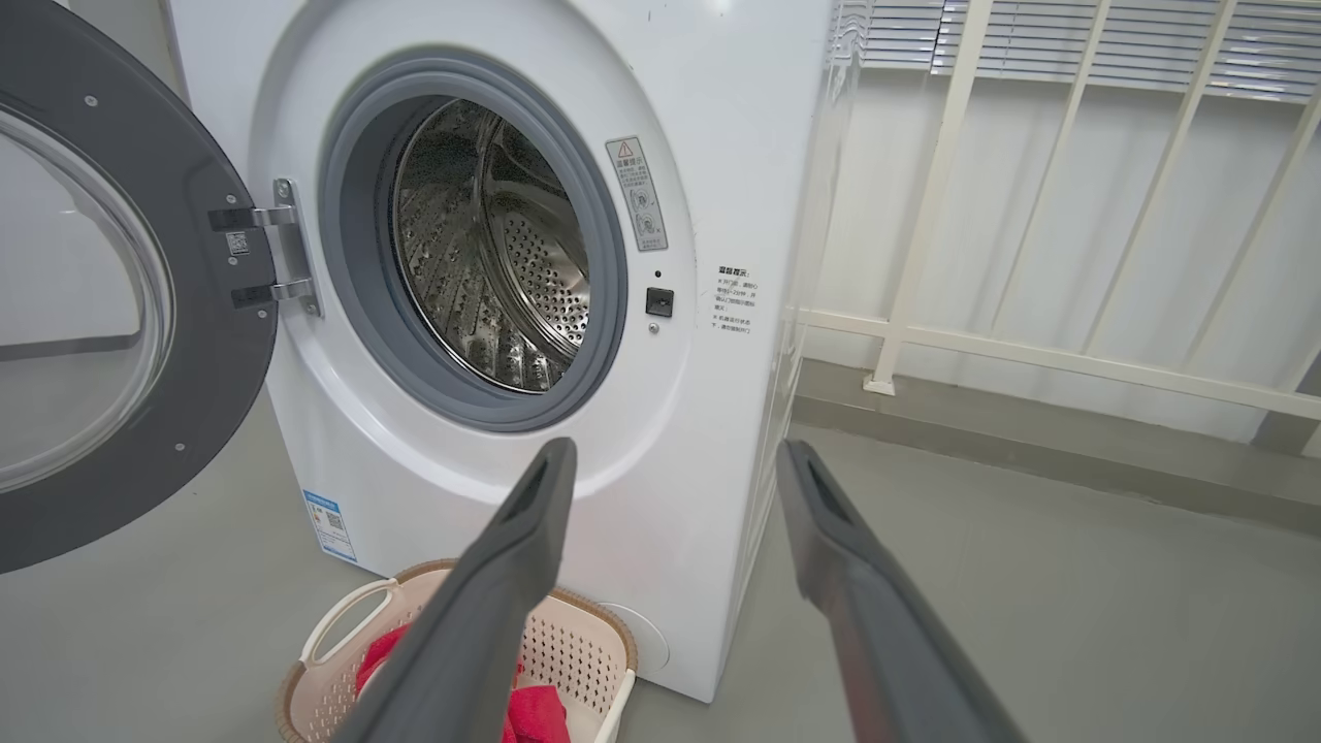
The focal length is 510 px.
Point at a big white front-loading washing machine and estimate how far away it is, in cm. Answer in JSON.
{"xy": [529, 179], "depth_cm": 72.6}
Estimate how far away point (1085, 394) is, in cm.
115.0
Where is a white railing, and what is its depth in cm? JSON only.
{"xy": [896, 331], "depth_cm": 111.4}
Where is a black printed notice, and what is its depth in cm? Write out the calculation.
Position in the image: (736, 287)
Endpoints: (729, 332), (740, 268)
Size in pixels = sqrt((740 - 729)^2 + (332 - 268)^2) = 65 px
Real size: about 4.6 cm
Distance from the camera = focal length * real size / size in pixels = 510 * 4.6 / 65 = 36.1 cm
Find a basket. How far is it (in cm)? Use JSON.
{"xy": [580, 651], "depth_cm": 51.1}
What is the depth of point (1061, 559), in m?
0.80
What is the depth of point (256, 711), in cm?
51.7
